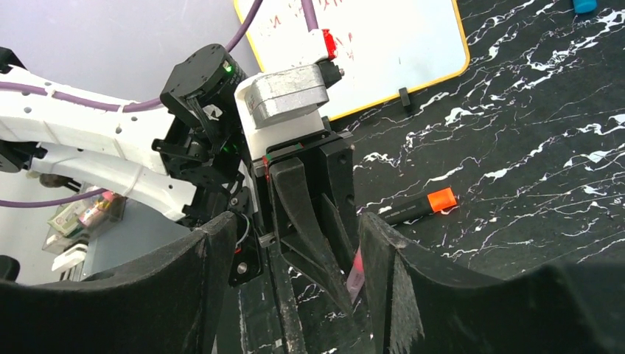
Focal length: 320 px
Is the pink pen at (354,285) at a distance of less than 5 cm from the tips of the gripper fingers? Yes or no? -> No
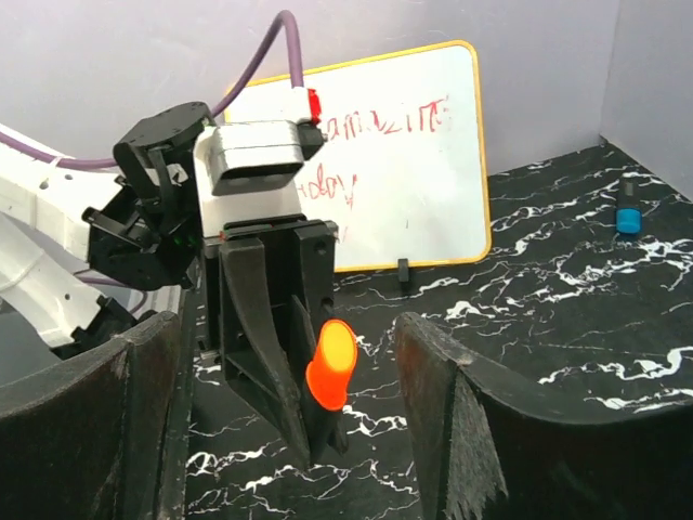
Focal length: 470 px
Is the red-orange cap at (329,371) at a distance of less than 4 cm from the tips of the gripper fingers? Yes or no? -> No
